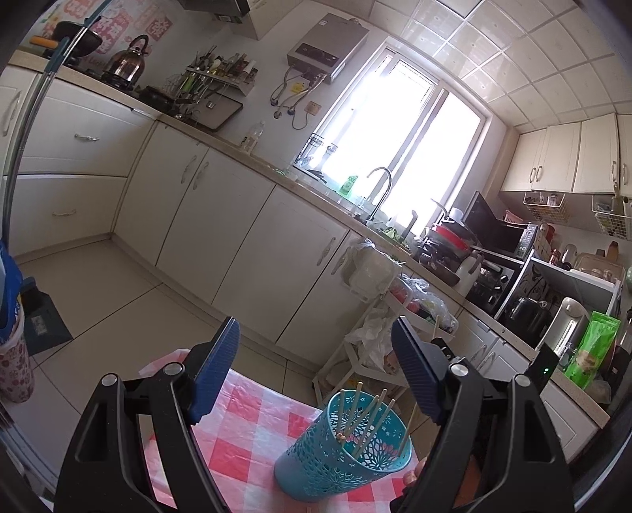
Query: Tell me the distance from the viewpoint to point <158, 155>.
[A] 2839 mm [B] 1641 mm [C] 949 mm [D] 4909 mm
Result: [C] 949 mm
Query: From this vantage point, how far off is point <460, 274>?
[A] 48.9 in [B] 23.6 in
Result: [A] 48.9 in
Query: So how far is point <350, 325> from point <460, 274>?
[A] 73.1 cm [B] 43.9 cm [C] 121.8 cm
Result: [A] 73.1 cm
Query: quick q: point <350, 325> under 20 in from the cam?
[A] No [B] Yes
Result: [A] No
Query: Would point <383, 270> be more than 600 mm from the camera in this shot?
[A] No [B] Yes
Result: [B] Yes
